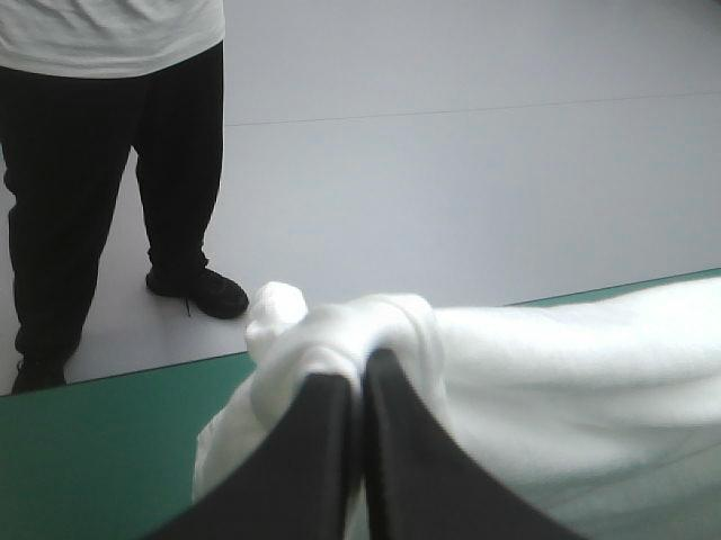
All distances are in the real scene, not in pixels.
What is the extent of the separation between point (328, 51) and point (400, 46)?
0.296 meters

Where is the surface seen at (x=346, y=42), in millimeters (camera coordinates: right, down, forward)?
(-37, -775, 2159)

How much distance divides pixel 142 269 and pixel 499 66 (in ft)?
5.051

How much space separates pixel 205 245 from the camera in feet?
4.401

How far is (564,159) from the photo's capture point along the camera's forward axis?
178.7cm

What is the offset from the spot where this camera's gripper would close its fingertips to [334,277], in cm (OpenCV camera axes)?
(-5.4, 5.3, 121.0)

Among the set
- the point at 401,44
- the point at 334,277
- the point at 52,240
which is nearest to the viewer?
the point at 52,240

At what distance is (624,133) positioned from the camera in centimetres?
194.3

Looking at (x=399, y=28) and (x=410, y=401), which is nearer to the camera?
(x=410, y=401)

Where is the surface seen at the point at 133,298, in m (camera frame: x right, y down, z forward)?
(-0.507, 0.129, 1.277)

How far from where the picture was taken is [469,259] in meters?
1.421

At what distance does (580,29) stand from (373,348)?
9.041ft

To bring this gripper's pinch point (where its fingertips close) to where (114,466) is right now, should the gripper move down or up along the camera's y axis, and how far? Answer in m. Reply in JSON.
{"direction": "down", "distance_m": 0.147}

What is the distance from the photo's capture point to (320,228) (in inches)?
56.65

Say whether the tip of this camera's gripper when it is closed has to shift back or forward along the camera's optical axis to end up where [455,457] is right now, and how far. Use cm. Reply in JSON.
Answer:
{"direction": "back", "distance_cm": 4.3}

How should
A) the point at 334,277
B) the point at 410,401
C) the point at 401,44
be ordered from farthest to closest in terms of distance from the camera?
the point at 401,44 → the point at 334,277 → the point at 410,401

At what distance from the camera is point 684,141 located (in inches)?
76.91

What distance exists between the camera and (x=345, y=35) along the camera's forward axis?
2.195 meters

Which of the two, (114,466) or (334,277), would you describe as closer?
(114,466)

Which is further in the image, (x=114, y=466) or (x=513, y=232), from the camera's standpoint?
(x=513, y=232)

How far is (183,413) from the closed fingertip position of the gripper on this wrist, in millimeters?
409

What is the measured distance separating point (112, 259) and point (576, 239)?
47.29 inches

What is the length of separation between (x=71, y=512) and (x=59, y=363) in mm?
767

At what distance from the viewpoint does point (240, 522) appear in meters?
0.061

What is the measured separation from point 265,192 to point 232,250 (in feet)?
0.740

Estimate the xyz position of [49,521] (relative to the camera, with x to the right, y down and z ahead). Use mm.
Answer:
(-225, 206, 413)

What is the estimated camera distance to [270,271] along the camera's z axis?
52.11 inches
